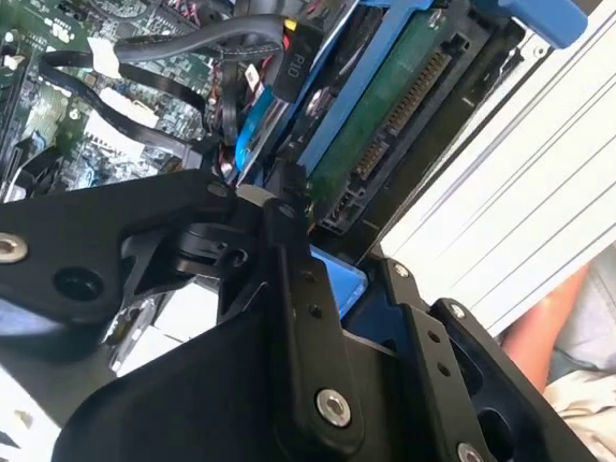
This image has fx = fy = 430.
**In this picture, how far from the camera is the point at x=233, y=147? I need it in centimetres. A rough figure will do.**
26 cm.

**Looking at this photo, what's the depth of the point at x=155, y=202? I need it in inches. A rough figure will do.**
4 in.

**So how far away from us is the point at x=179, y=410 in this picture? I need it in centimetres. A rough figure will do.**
6 cm.

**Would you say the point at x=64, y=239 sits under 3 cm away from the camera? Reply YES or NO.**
NO.

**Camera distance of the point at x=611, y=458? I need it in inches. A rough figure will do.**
26 in.

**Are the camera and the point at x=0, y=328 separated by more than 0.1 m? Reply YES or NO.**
NO.

